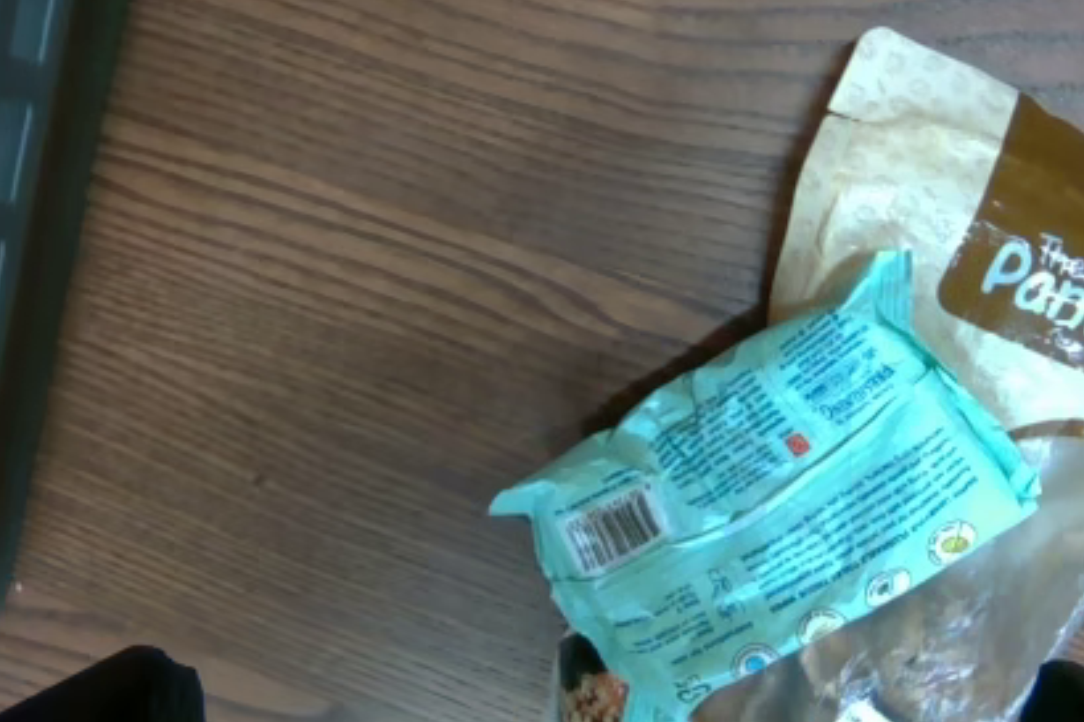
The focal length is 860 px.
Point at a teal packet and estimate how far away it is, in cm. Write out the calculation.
Location: (813, 472)
Edge pixels: (569, 620), (958, 384)
Size in the image = sqrt((958 - 569)^2 + (620 - 384)^2) = 455 px
Real size ≈ 11.6 cm
Distance from the camera = focal length * real size / size in the image = 860 * 11.6 / 455 = 21.9 cm
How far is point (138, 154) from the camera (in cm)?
26.7
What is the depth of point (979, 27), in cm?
23.6
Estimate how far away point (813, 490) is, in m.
0.214
